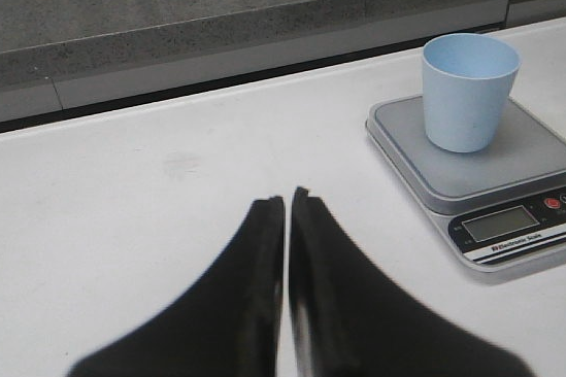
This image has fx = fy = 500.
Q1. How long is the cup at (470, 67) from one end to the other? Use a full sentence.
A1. Tip to tip, the cup at (470, 67) measures about 10.0 cm.

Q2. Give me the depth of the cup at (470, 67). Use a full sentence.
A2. The cup at (470, 67) sits 44.1 cm from the camera.

